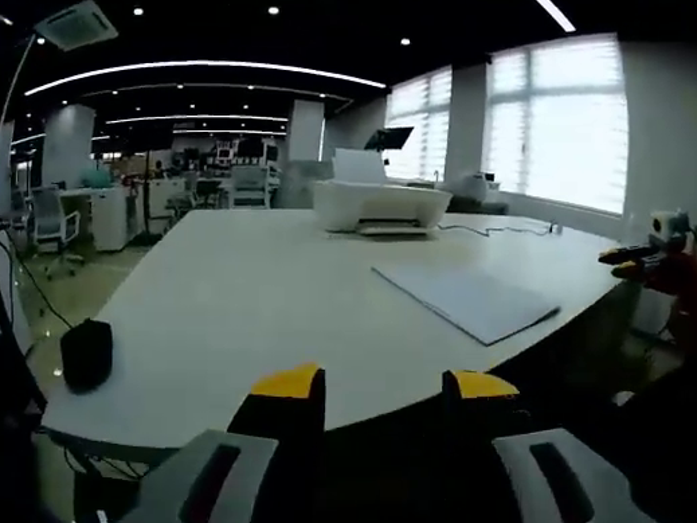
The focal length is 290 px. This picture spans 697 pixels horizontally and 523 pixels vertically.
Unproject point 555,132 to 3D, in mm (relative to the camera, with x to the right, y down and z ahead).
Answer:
(1978, -1227, 1976)

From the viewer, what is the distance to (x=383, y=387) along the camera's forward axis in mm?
229

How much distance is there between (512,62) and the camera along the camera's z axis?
2223mm

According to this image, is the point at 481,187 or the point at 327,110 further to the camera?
the point at 327,110

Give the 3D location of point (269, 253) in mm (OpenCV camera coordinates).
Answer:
(-172, -16, 596)

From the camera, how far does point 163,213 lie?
13.666ft

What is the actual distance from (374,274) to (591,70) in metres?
2.92

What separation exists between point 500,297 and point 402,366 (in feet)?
0.85

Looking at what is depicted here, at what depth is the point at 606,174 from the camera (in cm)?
156.5

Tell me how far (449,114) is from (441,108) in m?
0.27

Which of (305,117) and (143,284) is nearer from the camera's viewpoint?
(143,284)

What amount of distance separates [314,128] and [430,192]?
5503 mm

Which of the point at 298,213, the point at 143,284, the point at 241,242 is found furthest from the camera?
the point at 298,213

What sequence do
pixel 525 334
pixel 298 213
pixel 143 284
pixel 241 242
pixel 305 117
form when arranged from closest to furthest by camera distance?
pixel 525 334 → pixel 143 284 → pixel 241 242 → pixel 298 213 → pixel 305 117

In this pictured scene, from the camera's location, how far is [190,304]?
33.7cm

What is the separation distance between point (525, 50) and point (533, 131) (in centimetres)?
103.0

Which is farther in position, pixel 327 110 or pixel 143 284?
pixel 327 110

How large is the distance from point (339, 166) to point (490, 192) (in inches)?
81.60

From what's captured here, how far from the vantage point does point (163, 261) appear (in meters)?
0.48

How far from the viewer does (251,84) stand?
4.36m

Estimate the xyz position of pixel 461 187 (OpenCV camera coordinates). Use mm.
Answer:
(1165, -761, 2698)

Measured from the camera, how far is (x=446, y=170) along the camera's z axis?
3439mm

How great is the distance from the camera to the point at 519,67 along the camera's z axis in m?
2.17
